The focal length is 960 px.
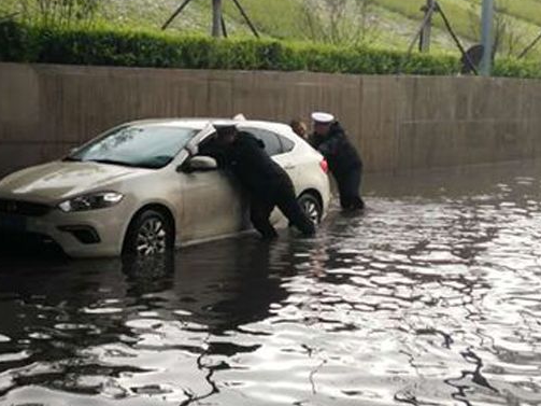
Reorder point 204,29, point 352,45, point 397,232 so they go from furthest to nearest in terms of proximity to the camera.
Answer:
point 204,29 → point 352,45 → point 397,232

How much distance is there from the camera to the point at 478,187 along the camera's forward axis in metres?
18.2

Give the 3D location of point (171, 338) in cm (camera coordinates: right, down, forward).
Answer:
(-69, 94, 667)

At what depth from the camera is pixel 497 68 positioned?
24.9 m

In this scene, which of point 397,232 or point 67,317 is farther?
point 397,232

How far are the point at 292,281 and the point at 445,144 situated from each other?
45.7 ft

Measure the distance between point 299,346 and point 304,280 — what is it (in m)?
2.37

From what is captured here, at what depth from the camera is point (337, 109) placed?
19214 millimetres

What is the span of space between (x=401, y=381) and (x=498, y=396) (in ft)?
1.83

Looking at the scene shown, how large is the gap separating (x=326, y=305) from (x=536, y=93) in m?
19.0

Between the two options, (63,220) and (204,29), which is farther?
(204,29)

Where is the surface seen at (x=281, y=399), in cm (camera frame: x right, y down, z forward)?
(6, 110, 546)

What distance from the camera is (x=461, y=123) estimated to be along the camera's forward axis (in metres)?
22.6

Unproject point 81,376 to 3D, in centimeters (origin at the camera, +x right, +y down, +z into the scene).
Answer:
(-113, 103, 571)

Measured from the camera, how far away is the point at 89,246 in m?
9.13

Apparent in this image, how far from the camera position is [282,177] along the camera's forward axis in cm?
1081

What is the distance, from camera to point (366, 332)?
7.07 metres

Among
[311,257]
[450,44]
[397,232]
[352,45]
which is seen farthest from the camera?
[450,44]

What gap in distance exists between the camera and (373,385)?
5781mm

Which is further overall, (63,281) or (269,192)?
(269,192)

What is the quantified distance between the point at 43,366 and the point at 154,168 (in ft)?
13.6

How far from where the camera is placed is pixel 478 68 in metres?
23.7

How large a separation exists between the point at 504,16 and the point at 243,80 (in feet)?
92.6
